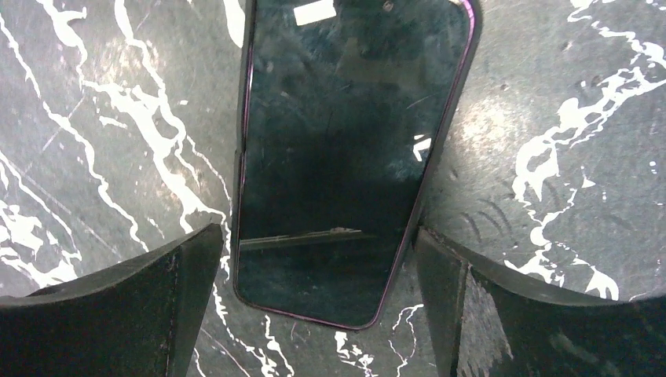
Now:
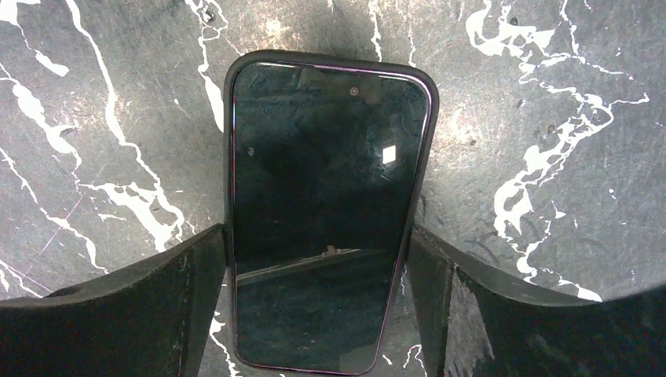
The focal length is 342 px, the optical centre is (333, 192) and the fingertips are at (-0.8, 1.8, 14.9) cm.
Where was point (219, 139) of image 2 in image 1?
[230, 47]
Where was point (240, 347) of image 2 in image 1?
[239, 284]
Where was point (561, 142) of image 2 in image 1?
[605, 98]
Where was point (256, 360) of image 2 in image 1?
[254, 300]
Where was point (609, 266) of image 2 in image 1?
[632, 251]
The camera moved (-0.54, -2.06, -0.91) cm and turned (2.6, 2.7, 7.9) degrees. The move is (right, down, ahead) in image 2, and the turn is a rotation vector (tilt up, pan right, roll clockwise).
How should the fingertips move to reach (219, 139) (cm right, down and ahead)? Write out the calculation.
Same point in image 1: (230, 47)
Lens distortion: small
Corrected for the turn = (230, 47) rotated by (-2.6, -2.7, -7.9) degrees = (196, 79)
Parallax in y = 79 - 139 = -60 px
Pixels from centre = 79 - 192 = -113 px
Depth = (focal length * move down - pixels from centre * move ahead) / parallax = (342 * (-2.06) - (-113) * (-0.91)) / (-60) = (-704.52 - 102.83) / (-60) = -807.35 / (-60) = 13.5 cm
Right of the camera = (x - centre x) * depth / focal length = (219 - 333) * 13.5 / 342 = -4.5 cm
Down from the camera = (y - centre y) * depth / focal length = (139 - 192) * 13.5 / 342 = -2.1 cm
From the fingertips = (right, down, depth) - fingertips = (-4.5, -2.1, 13.5) - (-0.8, 1.8, 14.9) = (-3.7, -3.9, -1.4) cm
If I closed now, would that point be between the fingertips? no
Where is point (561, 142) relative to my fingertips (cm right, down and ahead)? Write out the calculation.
Same point in image 1: (605, 98)
Lens distortion: small
Corrected for the turn = (605, 98) rotated by (-2.6, -2.7, -7.9) degrees = (563, 84)
Parallax in y = 84 - 142 = -58 px
Pixels from centre = 84 - 192 = -108 px
Depth = (focal length * move down - pixels from centre * move ahead) / parallax = (342 * (-2.06) - (-108) * (-0.91)) / (-58) = (-704.52 - 98.28) / (-58) = -802.8 / (-58) = 13.8 cm
Right of the camera = (x - centre x) * depth / focal length = (561 - 333) * 13.8 / 342 = 9.2 cm
Down from the camera = (y - centre y) * depth / focal length = (142 - 192) * 13.8 / 342 = -2.0 cm
From the fingertips = (right, down, depth) - fingertips = (9.2, -2.0, 13.8) - (-0.8, 1.8, 14.9) = (10.0, -3.8, -1.1) cm
If I closed now, would that point be between the fingertips? no
